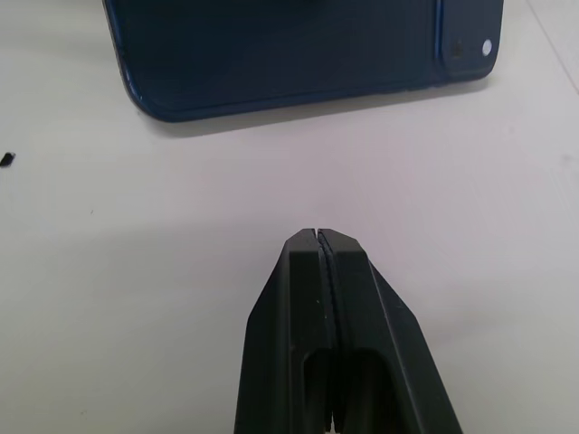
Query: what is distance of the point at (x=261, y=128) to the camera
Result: From the lens, the point at (x=261, y=128) is about 0.132 meters away.
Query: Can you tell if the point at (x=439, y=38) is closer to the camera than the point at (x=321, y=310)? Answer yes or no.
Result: no
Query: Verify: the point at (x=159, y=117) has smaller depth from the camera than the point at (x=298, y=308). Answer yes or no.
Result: no
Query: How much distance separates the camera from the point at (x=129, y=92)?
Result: From the lens, the point at (x=129, y=92) is about 0.114 meters away.
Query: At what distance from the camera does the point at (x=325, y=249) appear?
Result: Seen from the camera, the point at (x=325, y=249) lies at a depth of 0.079 meters.
